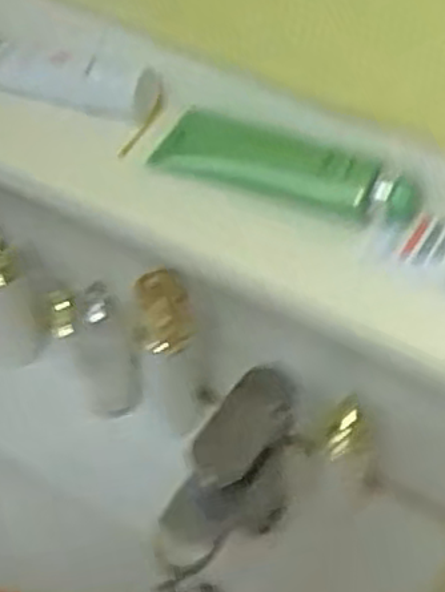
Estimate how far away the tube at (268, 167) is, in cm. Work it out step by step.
Edge pixels: (165, 135), (423, 203)
Real size ≈ 15.5 cm
Apparent size = √((423 - 165)² + (203 - 135)²) = 267 px
Focal length ≈ 890 px
Distance = focal length × real size / apparent size = 890 × 15.5 / 267 = 51.7 cm
